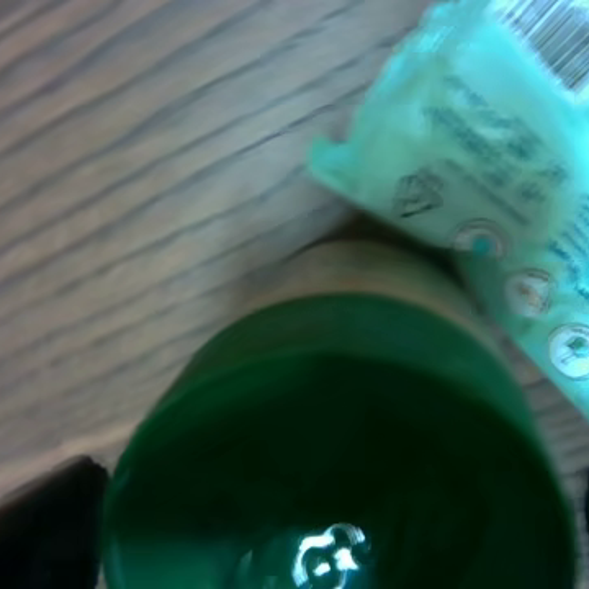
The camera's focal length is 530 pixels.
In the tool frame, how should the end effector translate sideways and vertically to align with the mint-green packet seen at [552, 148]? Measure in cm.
The in-plane displacement from the gripper axis to the mint-green packet seen at [552, 148] amounts to 4.1 cm to the right and 5.2 cm up.
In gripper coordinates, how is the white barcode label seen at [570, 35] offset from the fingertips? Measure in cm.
You'd move 4.4 cm to the right, 7.4 cm up and 5.1 cm forward.
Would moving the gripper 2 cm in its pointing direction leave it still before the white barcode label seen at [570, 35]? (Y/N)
Y.
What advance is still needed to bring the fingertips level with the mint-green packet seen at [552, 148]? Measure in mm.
43 mm in the pointing direction.
